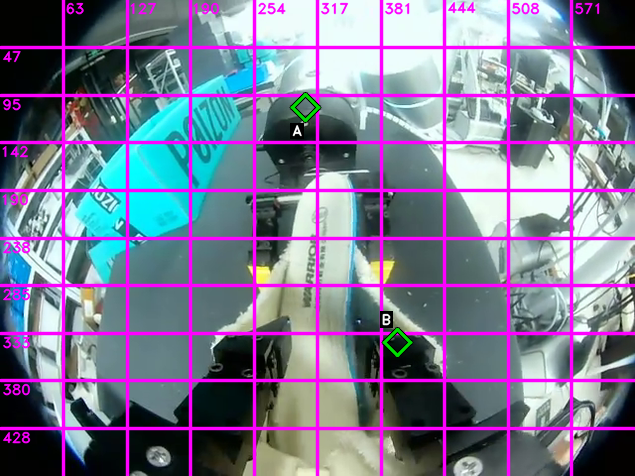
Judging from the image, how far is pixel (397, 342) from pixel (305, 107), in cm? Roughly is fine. 14 centimetres.
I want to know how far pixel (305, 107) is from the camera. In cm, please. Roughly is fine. 11 centimetres.
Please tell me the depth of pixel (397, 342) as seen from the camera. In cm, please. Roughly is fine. 8 centimetres.
